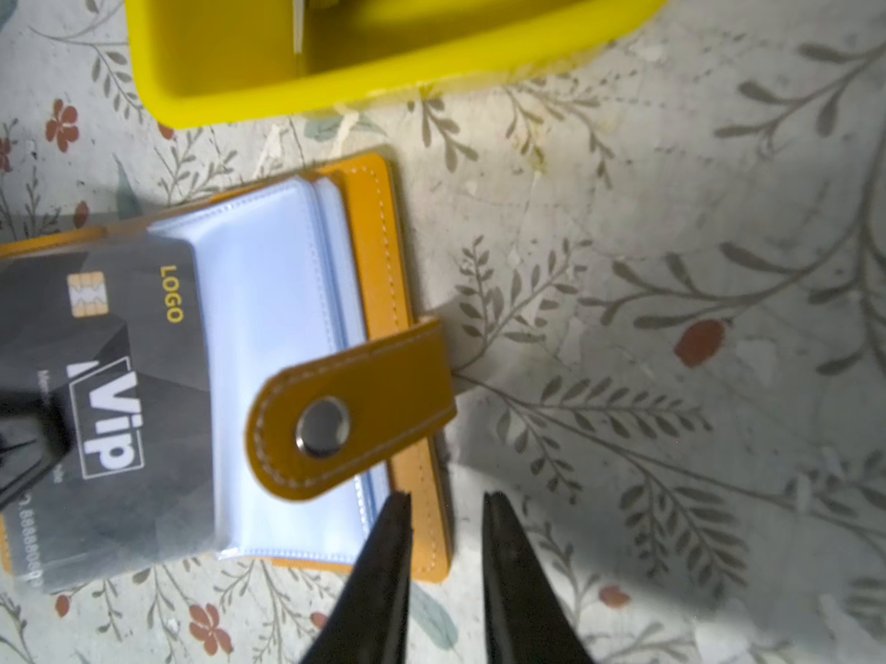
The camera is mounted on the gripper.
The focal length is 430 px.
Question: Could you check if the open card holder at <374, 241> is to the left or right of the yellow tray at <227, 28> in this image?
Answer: right

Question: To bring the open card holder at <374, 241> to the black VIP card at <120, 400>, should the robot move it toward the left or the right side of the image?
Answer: left

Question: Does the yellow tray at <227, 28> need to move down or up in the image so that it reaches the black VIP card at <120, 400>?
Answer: down

